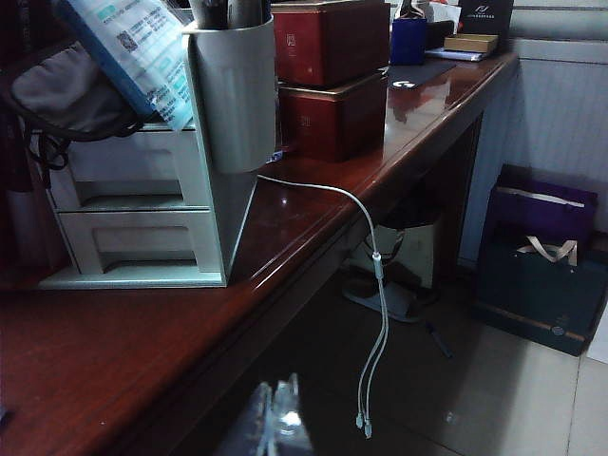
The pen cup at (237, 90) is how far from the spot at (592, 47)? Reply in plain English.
As the crow flies, the spot at (592, 47) to the pen cup at (237, 90) is 111.8 centimetres.
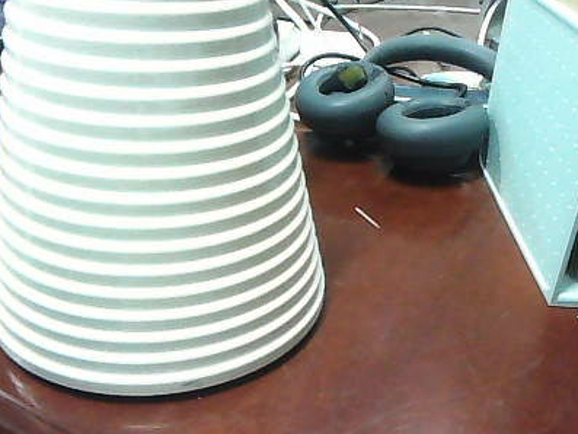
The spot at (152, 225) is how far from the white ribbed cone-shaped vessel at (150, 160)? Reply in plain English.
As the crow flies, the white ribbed cone-shaped vessel at (150, 160) to the spot at (152, 225) is 2.5 centimetres.
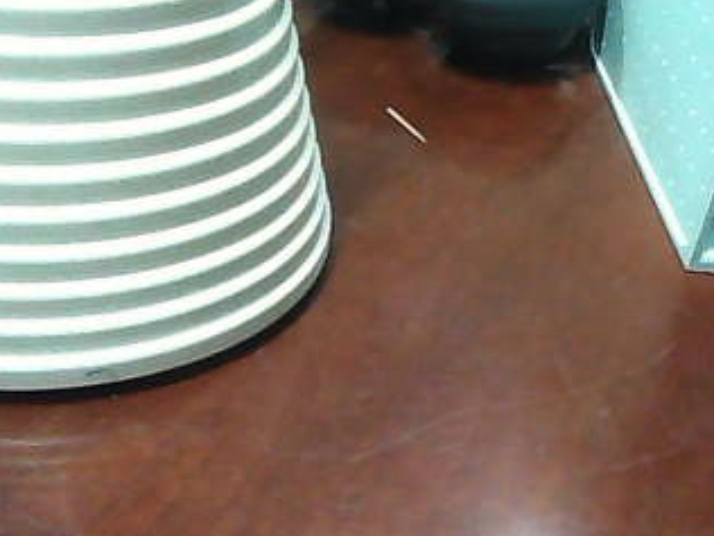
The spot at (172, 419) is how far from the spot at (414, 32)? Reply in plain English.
As the crow flies, the spot at (414, 32) to the spot at (172, 419) is 29.2 centimetres.
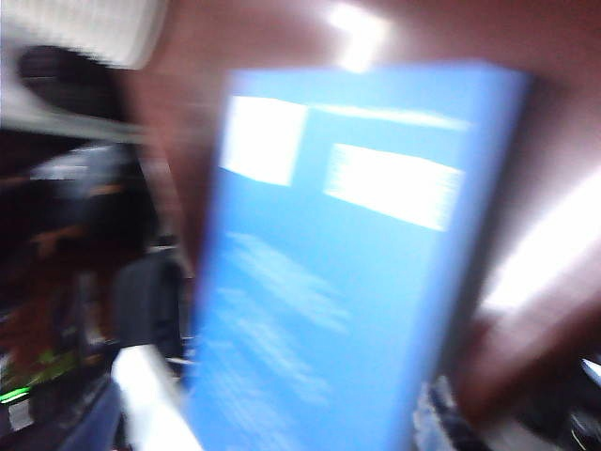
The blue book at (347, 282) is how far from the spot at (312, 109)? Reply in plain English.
As the crow flies, the spot at (312, 109) to the blue book at (347, 282) is 7.7 centimetres.
